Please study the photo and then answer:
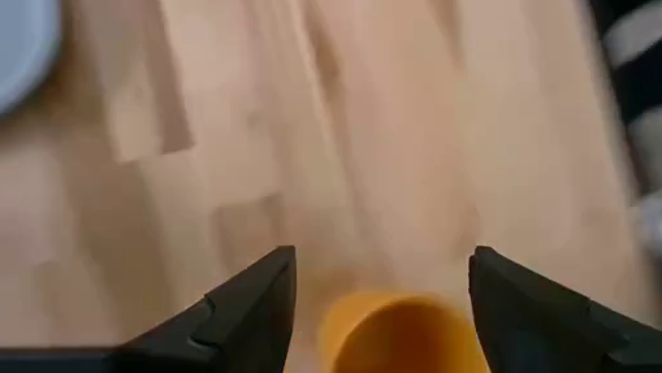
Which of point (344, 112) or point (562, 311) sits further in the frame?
point (344, 112)

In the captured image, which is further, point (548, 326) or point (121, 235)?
point (121, 235)

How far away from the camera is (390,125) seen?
293 millimetres

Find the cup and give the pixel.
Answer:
[410,363]

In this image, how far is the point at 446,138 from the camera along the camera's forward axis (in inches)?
11.87

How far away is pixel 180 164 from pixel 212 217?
0.038m

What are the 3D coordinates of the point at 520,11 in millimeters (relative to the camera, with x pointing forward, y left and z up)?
(317, -147, 135)

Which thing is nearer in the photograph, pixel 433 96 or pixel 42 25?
pixel 42 25

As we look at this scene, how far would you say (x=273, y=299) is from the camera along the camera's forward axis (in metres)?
0.082

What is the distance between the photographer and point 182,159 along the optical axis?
0.872 feet

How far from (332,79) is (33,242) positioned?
0.204 metres

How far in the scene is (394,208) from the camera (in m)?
0.292

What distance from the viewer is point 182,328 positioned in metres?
0.064

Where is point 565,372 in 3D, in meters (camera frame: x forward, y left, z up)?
(0.065, -0.038, -0.030)

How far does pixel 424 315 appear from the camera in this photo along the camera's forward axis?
7.83 inches

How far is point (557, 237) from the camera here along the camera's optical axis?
31.8 cm

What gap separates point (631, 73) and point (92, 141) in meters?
0.406

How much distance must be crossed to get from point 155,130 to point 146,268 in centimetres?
8.4
